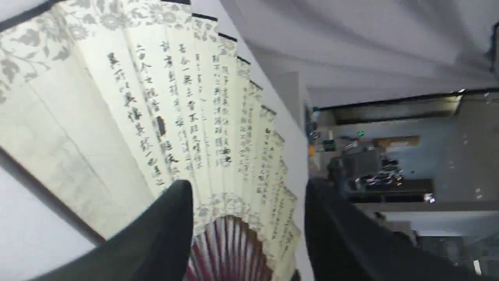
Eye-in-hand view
Operator: Which way should I jog the tool to line it up with the fan at (134, 113), left or right?
[A] right
[B] left
Robot: B
Operator: what's the forward distance to the fan at (134, 113) from the fingertips along the gripper's pointing direction
[A] 6.4 cm
[B] 11.2 cm
Robot: B
